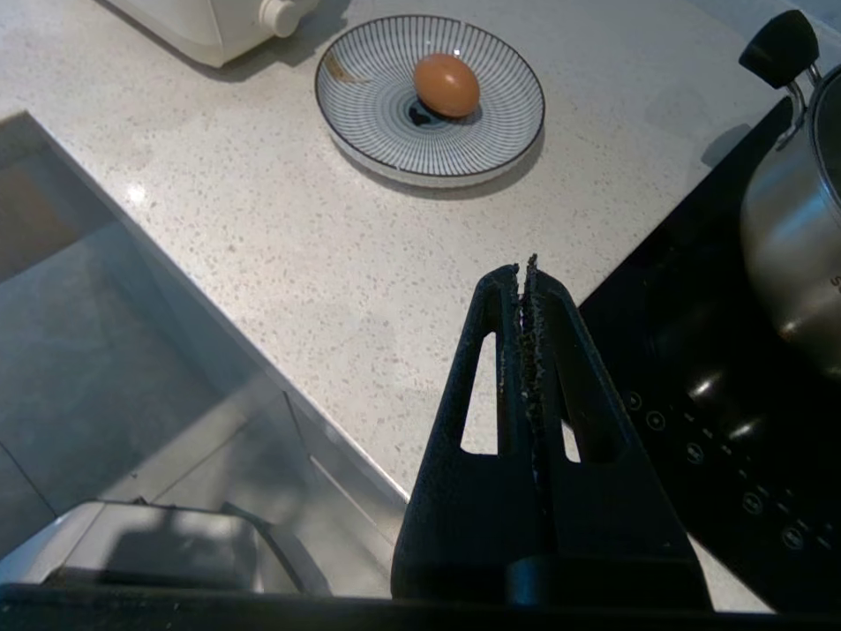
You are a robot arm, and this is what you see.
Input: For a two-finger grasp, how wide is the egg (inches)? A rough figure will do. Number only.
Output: 2
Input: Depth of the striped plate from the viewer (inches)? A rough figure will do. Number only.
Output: 18
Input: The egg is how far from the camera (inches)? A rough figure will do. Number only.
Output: 17
